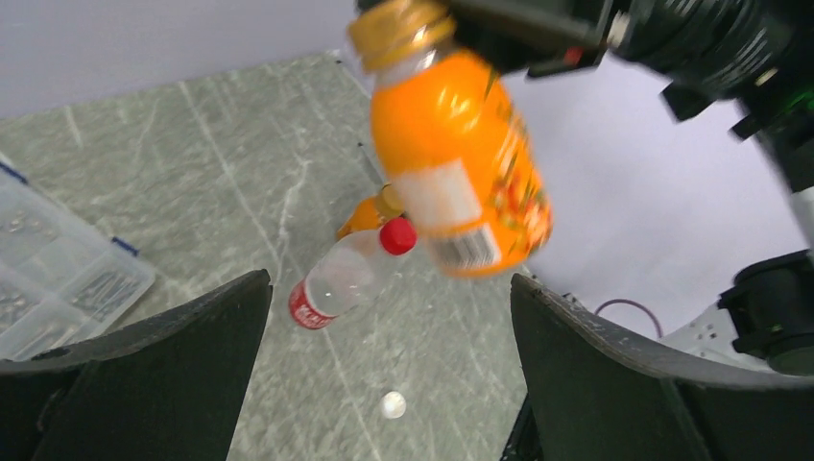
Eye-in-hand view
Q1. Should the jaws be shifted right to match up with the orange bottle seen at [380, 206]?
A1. No.

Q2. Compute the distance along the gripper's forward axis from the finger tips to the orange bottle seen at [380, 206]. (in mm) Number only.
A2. 288

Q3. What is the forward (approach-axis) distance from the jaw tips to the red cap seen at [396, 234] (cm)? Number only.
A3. 14.5

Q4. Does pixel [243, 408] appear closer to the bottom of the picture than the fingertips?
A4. Yes.

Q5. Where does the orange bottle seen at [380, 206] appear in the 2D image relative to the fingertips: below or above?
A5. Above.

